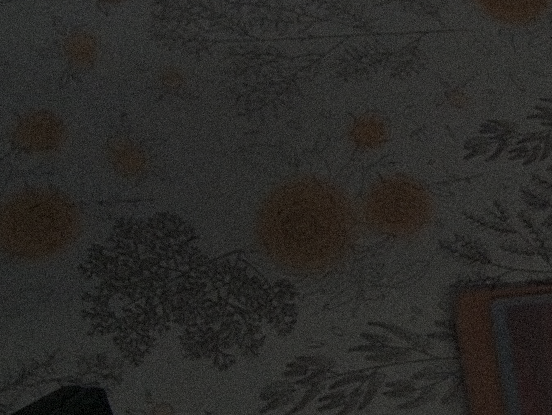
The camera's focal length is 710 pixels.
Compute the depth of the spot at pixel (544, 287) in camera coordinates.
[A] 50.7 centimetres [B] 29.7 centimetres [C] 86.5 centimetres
[B] 29.7 centimetres

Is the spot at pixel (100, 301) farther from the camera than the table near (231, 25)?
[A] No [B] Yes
[A] No

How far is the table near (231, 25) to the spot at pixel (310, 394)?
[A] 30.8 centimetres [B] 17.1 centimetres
[B] 17.1 centimetres

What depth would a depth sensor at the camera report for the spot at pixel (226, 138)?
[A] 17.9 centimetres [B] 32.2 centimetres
[B] 32.2 centimetres

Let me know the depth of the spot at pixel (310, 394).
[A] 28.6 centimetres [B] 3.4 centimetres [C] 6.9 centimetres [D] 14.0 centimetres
[A] 28.6 centimetres

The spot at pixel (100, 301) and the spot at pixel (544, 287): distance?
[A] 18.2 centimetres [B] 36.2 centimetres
[A] 18.2 centimetres

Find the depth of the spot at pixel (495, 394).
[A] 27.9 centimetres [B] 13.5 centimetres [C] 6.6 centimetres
[A] 27.9 centimetres

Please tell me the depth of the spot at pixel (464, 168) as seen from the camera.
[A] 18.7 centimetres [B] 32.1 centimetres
[B] 32.1 centimetres

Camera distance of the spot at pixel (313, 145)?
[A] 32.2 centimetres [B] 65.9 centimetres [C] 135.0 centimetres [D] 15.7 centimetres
[A] 32.2 centimetres

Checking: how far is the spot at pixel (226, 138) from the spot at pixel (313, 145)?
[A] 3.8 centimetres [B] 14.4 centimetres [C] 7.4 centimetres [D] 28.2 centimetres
[A] 3.8 centimetres

